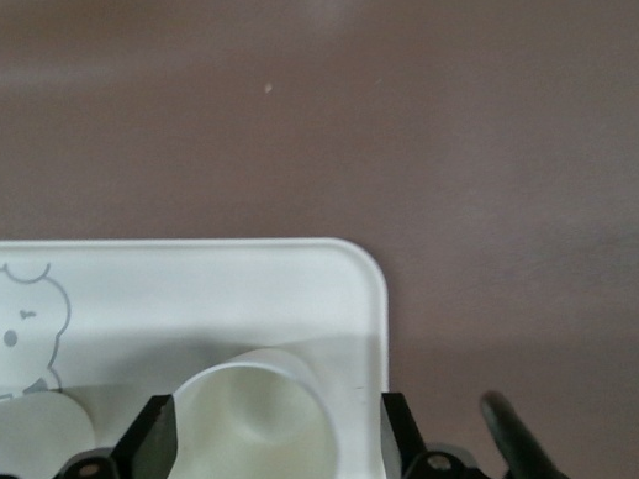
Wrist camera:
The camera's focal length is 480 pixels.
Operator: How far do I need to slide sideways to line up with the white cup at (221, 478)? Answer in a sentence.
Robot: In the left-right direction, the white cup at (221, 478) is displaced from the claw by 2.9 cm to the left.
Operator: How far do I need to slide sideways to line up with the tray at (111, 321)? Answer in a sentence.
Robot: In the left-right direction, the tray at (111, 321) is displaced from the claw by 10.2 cm to the left.
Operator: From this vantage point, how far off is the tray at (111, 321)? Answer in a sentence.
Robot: Looking through the camera, the tray at (111, 321) is about 27.7 cm away.
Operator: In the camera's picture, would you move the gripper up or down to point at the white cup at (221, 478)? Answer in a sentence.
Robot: For the fingers to point right at the white cup at (221, 478), the wrist-cam view says move down.
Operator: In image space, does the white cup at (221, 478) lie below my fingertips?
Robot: Yes.
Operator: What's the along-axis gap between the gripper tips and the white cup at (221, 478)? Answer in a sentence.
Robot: Measured along the approach axis, the fingertips are short of the white cup at (221, 478) by 5.2 cm.
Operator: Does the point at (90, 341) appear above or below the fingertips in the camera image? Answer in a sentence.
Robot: The point at (90, 341) appears above the fingertips in the camera image.
